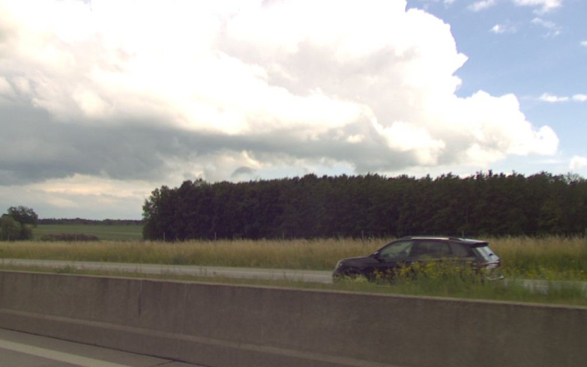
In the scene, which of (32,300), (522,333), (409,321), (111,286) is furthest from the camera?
(32,300)

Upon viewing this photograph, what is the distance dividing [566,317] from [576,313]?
0.08 m

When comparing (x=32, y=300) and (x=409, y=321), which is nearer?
(x=409, y=321)

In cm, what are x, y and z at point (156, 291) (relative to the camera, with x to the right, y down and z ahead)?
(-171, 130, 725)

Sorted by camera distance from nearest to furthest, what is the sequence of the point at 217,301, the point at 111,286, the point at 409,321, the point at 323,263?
the point at 409,321 < the point at 217,301 < the point at 111,286 < the point at 323,263

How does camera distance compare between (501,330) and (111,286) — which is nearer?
(501,330)

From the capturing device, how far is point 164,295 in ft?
23.4

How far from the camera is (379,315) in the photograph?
18.3 feet

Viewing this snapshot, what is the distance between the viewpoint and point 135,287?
7.49 m

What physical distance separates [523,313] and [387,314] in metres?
1.17

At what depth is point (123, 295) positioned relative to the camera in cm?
758

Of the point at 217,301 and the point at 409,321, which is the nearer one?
the point at 409,321

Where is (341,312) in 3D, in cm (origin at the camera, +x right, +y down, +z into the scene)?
(44, 119, 573)

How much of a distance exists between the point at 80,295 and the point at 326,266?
76.8ft

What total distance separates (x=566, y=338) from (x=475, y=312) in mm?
678

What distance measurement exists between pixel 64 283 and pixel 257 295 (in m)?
3.52

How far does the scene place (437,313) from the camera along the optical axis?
17.3ft

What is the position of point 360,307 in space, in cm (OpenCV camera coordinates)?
(62, 114, 567)

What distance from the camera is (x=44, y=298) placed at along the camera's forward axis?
8.53m

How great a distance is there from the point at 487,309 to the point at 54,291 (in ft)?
20.2

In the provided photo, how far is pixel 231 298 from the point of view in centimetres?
657

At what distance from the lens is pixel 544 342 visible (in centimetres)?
479

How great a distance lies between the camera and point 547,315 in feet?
15.8
